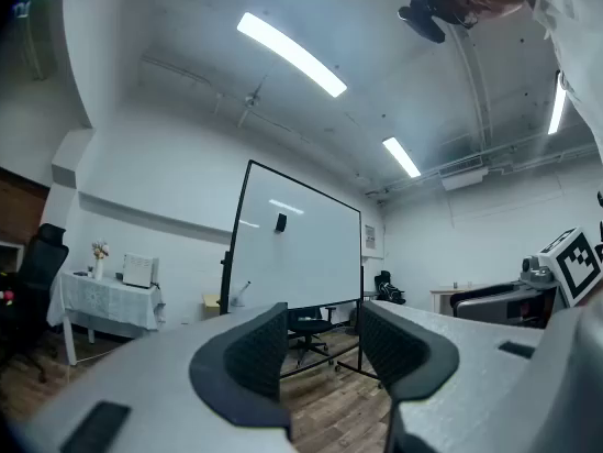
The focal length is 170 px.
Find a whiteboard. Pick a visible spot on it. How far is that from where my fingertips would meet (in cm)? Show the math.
Where the fingertips would meet: at (337, 298), depth ≈ 11.0 cm
Whiteboard: at (297, 242), depth ≈ 112.0 cm
Ahead = object depth - fingertip depth = 112.0 - 11.0 = 101.0 cm
Right of the fingertips ≈ -20.6 cm
Down from the fingertips ≈ 8.4 cm
Straight-line distance = sqrt(ahead^2 + right^2 + down^2) = sqrt(101.0^2 + (-20.6)^2 + 8.4^2) = 103.4 cm
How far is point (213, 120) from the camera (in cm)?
193.9
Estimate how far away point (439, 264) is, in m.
3.335
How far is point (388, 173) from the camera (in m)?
3.757
